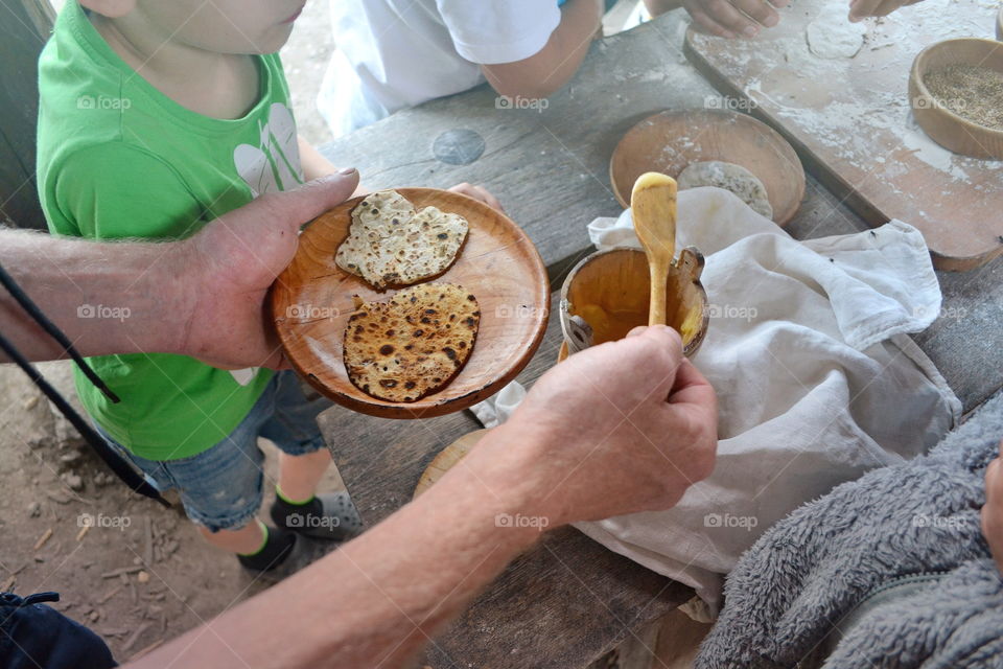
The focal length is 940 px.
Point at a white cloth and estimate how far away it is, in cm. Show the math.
Location: (788, 376)
Opposite edges: (692, 585), (892, 222)
Span in pixels = √((892 − 692)² + (585 − 222)²) = 414 px
True span ≈ 34.0 cm
Depth = focal length × true span ÷ span in pixels = 940 × 34.0 ÷ 414 = 77.2 cm
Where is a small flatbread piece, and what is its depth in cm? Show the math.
Location: (412, 341)
Opposite edges: (348, 376), (476, 304)
Span in pixels = √((476 − 348)² + (376 − 304)²) = 147 px
True span ≈ 11.7 cm
Depth = focal length × true span ÷ span in pixels = 940 × 11.7 ÷ 147 = 74.8 cm
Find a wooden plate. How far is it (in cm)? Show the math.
Location: (475, 270)
Opposite edges: (273, 318), (549, 295)
Span in pixels = √((549 − 273)² + (318 − 295)²) = 277 px
True span ≈ 22.7 cm
Depth = focal length × true span ÷ span in pixels = 940 × 22.7 ÷ 277 = 77.0 cm
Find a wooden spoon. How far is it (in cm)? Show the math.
Location: (655, 233)
Opposite edges: (653, 171), (660, 324)
Span in pixels = √((660 − 653)² + (324 − 171)²) = 153 px
True span ≈ 11.8 cm
Depth = focal length × true span ÷ span in pixels = 940 × 11.8 ÷ 153 = 72.5 cm
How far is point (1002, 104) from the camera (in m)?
0.98
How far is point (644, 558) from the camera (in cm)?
72.0
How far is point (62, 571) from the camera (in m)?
1.20
